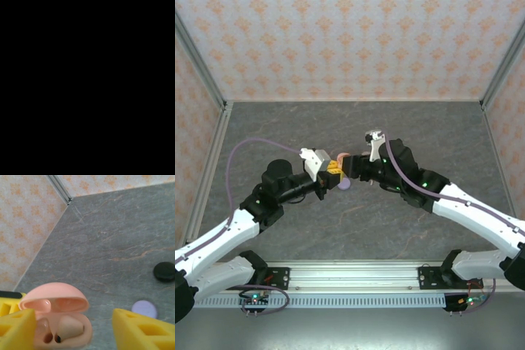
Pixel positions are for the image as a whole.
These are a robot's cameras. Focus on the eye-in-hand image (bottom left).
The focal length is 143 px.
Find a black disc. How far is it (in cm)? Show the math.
Position in the image: (166, 271)
Edge pixels: (166, 261), (166, 282)
Apparent span = 282 - 261 = 21 px
True span: about 4.6 cm
Distance from the camera = focal length * true span / apparent span = 143 * 4.6 / 21 = 31.3 cm
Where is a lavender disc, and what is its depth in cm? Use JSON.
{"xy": [144, 309], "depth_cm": 29.7}
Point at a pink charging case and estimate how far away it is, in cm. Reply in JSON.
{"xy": [85, 332], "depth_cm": 9.1}
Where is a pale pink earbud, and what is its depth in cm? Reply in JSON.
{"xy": [71, 326], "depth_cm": 8.8}
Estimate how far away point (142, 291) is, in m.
0.335
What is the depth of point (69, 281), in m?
0.476
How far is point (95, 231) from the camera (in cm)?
53.0
